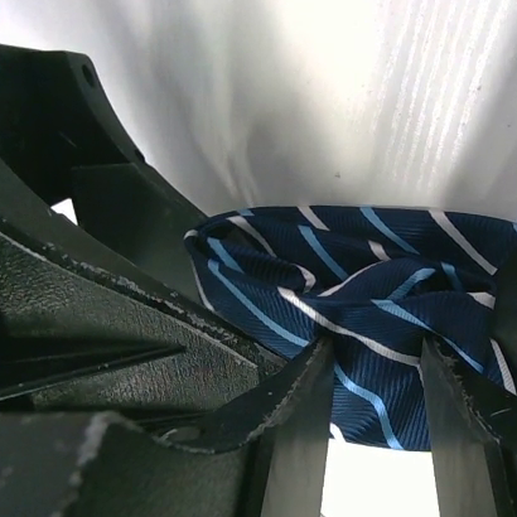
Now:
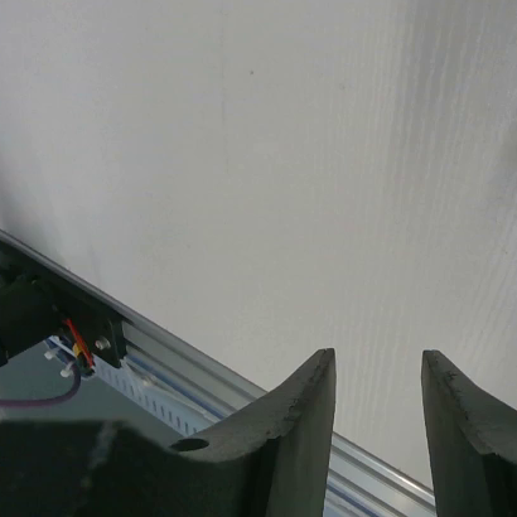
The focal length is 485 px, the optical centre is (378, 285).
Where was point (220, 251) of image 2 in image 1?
hidden
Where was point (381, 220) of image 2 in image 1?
hidden
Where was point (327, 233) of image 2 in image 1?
hidden
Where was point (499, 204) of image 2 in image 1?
out of view
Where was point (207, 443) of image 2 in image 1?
on the gripper
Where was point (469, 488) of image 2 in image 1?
on the gripper
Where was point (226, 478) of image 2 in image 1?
on the gripper
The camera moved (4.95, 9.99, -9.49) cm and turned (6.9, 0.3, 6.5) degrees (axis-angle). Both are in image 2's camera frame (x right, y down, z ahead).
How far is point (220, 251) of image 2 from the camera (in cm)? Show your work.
Match in image 1: hidden, so can't triangulate
Depth ≈ 34.4 cm
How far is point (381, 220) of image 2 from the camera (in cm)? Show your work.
Match in image 1: hidden, so can't triangulate
Depth ≈ 26.8 cm
